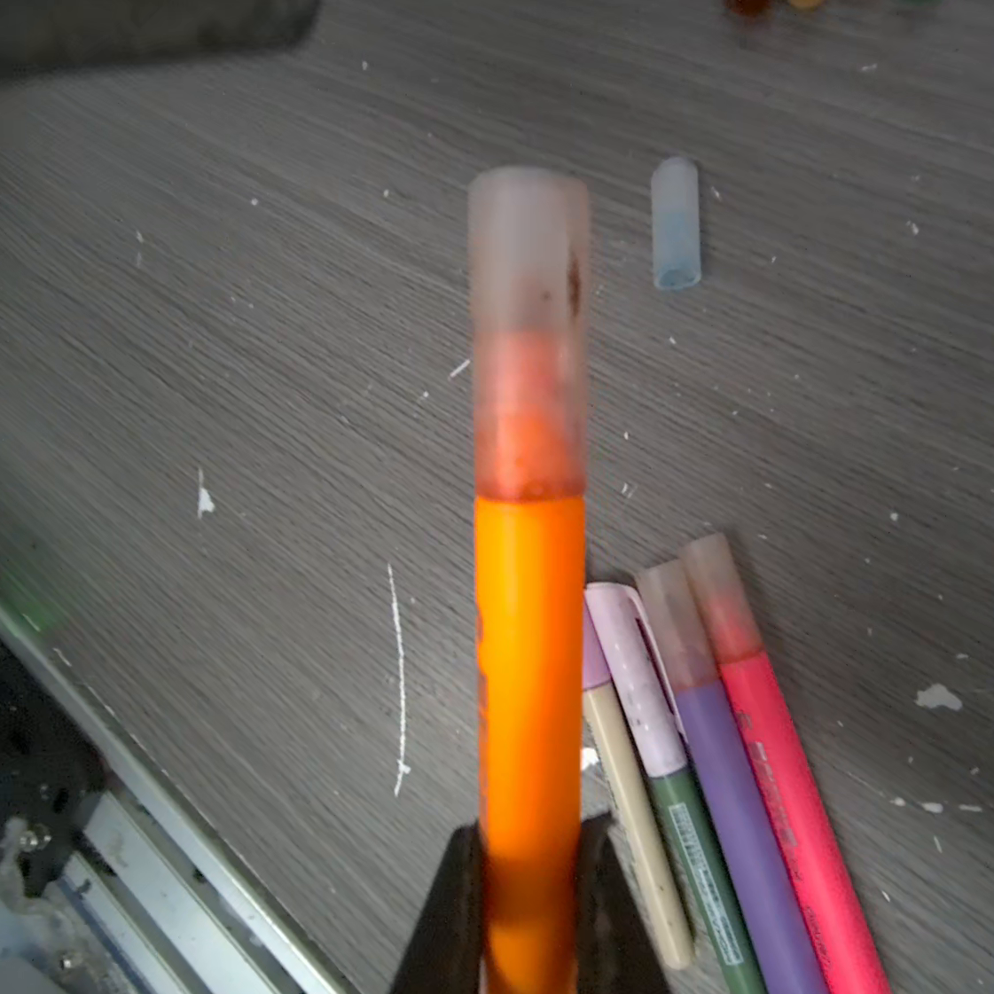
left or right the purple pen seen at (781, 943) = Right
the orange pen seen at (527, 205) distance from fingertips = 8.8 centimeters
Aim at the purple pen seen at (781, 943) image vertical direction = Down
